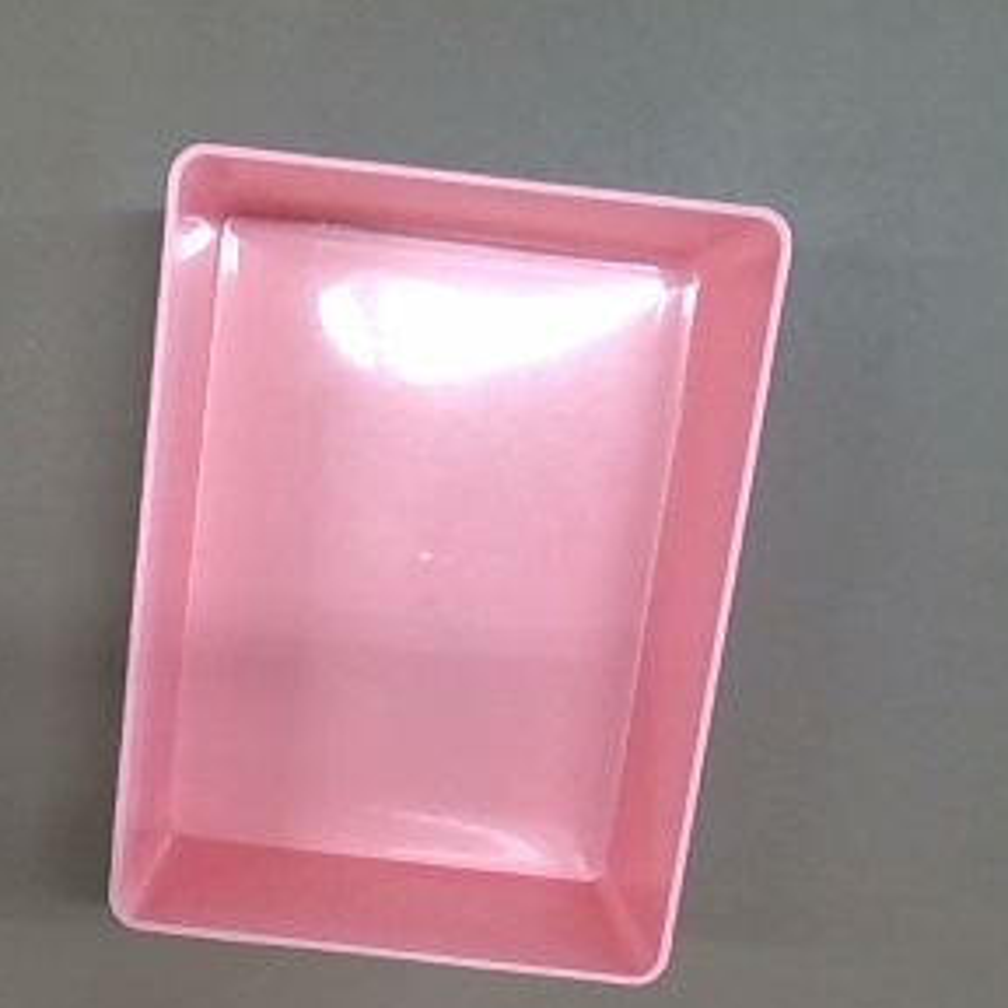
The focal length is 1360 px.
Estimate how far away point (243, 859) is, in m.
0.66
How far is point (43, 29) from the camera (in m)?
0.60
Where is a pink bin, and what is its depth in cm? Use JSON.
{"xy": [456, 407], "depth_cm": 62.9}
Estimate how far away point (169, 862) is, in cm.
64.2
